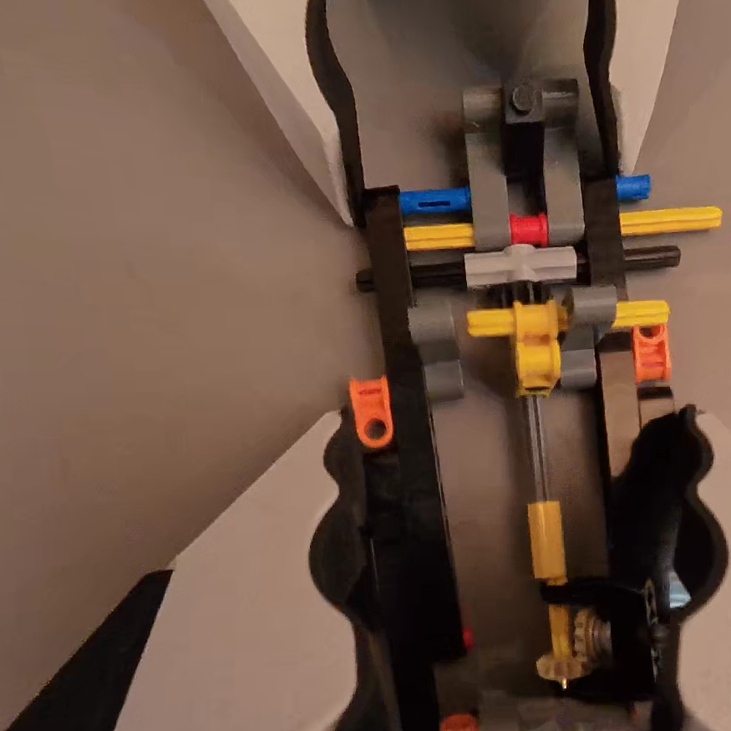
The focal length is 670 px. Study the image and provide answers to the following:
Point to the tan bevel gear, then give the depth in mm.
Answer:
[562, 668], 125 mm

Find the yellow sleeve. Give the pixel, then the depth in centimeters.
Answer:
[545, 539], 13.2 centimeters

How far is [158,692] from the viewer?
74mm

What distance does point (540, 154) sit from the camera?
14.9 centimetres

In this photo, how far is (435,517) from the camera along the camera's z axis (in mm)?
142

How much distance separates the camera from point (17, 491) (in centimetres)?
17.4

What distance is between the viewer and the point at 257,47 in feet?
0.446

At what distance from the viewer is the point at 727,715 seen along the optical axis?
5.8 centimetres

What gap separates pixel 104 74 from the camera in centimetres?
18.6

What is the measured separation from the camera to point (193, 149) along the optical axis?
0.178 m
